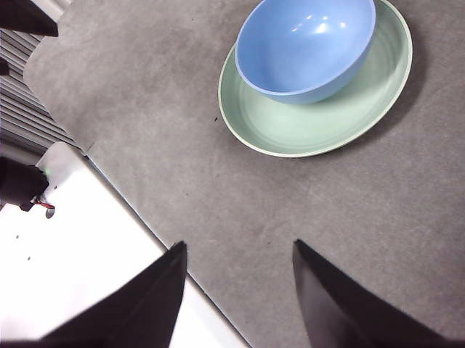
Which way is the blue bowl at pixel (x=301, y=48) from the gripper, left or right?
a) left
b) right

b

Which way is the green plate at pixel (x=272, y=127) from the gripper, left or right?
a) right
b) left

a

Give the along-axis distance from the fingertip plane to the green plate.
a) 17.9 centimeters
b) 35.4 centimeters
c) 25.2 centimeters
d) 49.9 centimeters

c

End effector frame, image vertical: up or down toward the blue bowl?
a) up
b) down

a

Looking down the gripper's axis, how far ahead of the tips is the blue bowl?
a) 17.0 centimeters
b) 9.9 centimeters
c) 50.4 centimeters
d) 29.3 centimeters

d

